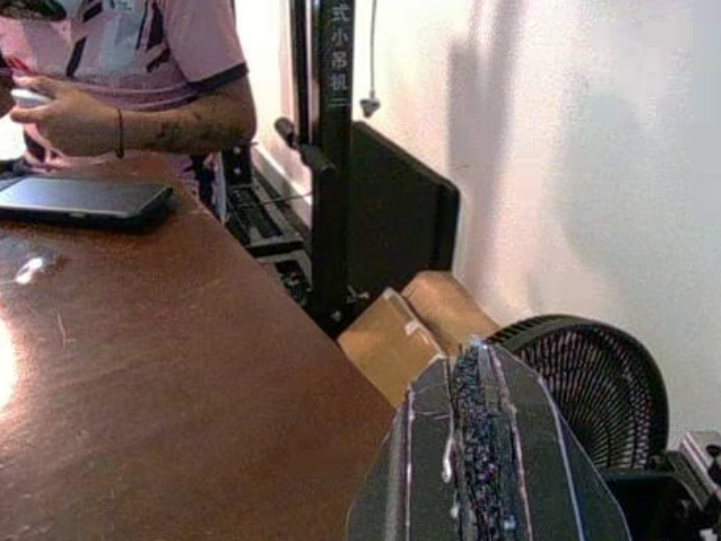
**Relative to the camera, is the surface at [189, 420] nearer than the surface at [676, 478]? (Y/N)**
N

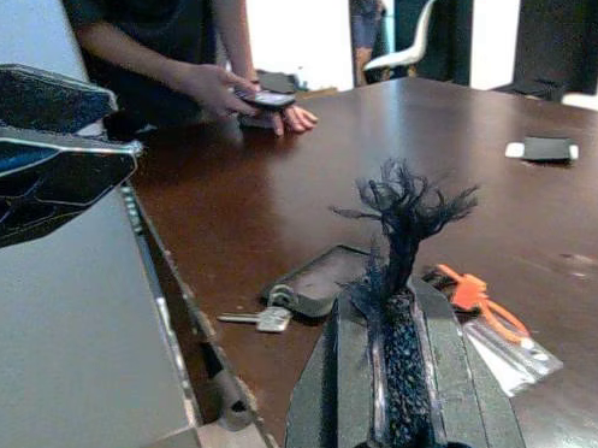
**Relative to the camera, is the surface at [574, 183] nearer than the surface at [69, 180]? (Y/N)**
N

